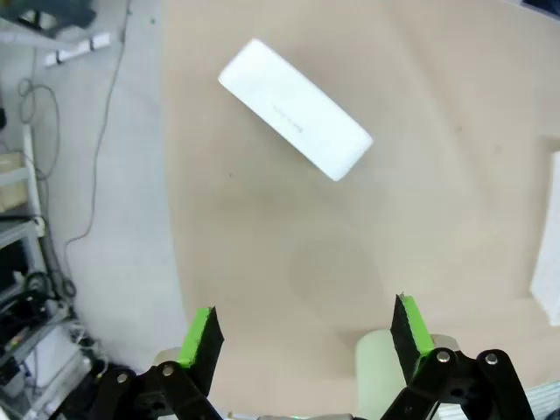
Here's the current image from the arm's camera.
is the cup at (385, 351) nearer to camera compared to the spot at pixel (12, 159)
Yep.

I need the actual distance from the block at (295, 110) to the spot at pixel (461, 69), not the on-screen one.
20 centimetres.

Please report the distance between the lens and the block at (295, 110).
24 centimetres.

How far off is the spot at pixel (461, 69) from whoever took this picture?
28 centimetres.

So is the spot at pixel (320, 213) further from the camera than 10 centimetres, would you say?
Yep.

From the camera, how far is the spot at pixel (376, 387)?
28 centimetres.

